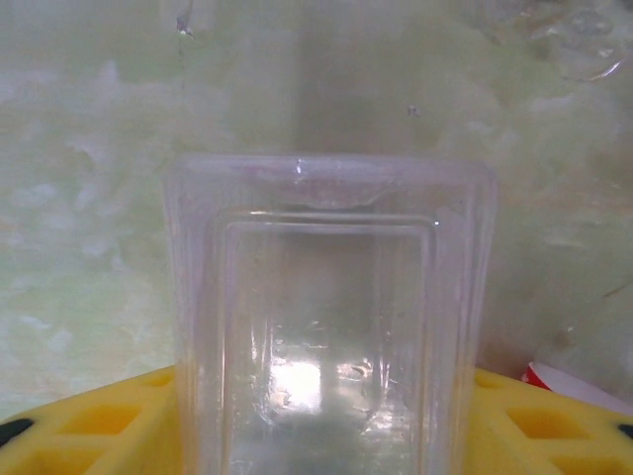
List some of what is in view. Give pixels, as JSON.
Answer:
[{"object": "clear square-sided plastic bottle", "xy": [326, 297]}]

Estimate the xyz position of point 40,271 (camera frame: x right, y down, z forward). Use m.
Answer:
(-0.088, 0.011, 0.123)

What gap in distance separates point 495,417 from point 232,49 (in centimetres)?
11.4

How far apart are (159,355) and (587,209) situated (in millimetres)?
150

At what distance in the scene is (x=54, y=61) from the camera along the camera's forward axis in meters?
0.113

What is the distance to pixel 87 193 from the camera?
120 mm

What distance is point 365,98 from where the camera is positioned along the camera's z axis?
0.119 metres

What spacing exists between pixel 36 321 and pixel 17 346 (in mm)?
11

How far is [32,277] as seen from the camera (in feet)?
0.404

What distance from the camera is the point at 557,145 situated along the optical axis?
0.124 meters

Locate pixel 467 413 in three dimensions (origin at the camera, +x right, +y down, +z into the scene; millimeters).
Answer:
(29, 34, 75)

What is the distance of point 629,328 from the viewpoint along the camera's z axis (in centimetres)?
13.5

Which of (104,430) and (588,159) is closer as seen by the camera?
(104,430)

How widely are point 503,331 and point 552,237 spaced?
0.035 metres

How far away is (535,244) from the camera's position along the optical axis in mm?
129

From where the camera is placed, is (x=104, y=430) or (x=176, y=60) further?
(x=176, y=60)

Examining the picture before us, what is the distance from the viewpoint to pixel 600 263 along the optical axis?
131mm
